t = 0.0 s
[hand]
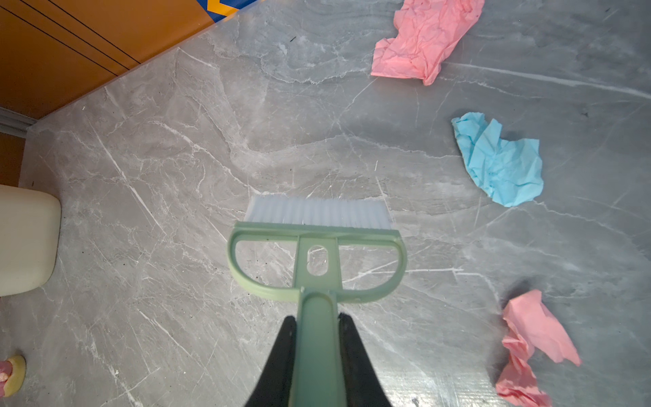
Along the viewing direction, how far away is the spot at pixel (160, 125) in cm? 40.4 cm
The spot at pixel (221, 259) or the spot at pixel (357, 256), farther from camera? the spot at pixel (221, 259)
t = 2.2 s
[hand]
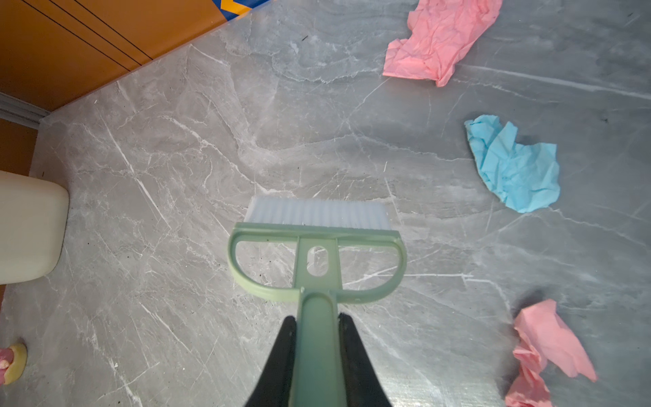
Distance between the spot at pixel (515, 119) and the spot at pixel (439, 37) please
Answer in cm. 10.7 cm
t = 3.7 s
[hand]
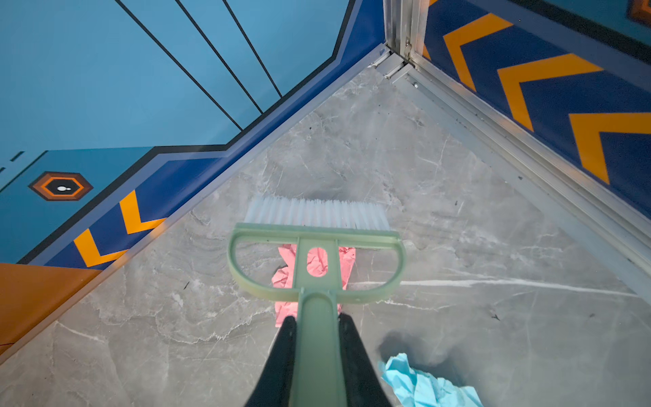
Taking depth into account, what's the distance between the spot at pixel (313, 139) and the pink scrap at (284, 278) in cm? 16.9 cm
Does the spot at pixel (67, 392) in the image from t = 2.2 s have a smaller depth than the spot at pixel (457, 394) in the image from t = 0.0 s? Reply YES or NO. NO
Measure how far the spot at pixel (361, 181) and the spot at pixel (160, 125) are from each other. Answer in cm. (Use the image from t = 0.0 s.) 37.2 cm
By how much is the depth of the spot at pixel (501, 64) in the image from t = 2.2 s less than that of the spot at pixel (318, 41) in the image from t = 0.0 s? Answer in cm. 8.2 cm
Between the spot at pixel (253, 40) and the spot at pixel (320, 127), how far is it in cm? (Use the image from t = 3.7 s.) 12.0 cm
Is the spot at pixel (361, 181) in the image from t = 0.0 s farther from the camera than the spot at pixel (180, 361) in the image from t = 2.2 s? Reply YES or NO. NO
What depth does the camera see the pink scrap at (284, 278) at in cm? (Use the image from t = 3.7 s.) 25.4 cm
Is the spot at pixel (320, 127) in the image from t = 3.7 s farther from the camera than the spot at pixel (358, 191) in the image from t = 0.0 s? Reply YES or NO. YES
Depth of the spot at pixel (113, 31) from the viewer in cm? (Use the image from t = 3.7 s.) 19.6 cm
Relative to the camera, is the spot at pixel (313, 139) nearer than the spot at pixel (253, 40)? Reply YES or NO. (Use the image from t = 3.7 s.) NO
